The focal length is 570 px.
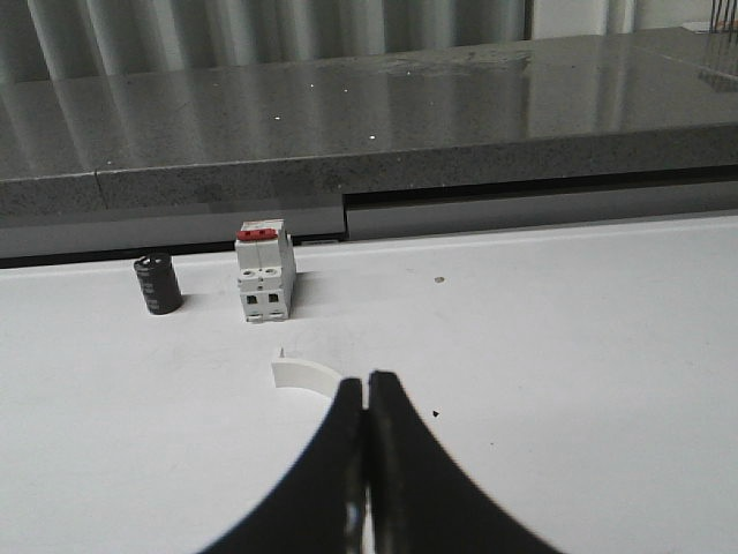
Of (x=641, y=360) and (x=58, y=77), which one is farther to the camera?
(x=58, y=77)

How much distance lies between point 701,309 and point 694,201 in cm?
18.5

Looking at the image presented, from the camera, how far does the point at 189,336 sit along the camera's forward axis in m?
0.465

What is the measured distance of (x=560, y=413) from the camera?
35.4 centimetres

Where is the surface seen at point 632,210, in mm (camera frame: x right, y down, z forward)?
(272, -54, 582)

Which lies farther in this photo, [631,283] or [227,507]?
[631,283]

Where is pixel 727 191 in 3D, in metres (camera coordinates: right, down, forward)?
(0.361, -0.072, 0.572)

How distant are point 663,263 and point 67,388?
19.46 inches

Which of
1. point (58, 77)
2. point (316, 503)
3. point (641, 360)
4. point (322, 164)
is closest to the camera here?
point (316, 503)

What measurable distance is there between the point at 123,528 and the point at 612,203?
508 millimetres

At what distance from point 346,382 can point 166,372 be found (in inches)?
13.94

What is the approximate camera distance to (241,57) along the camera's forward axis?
1.006m

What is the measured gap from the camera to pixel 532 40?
101.7 centimetres

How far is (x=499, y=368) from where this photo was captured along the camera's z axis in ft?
1.301

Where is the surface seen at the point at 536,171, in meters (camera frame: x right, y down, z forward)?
(0.164, -0.088, 0.545)

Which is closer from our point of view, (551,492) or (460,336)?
(551,492)

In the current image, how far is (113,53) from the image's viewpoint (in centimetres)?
100.3

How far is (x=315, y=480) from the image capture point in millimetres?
76

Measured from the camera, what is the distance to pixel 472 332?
0.436 metres

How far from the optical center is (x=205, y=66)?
1.029m

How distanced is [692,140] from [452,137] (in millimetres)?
219

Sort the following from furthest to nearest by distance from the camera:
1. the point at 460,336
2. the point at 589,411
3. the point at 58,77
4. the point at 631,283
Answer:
the point at 58,77, the point at 631,283, the point at 460,336, the point at 589,411

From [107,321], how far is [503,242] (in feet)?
1.223
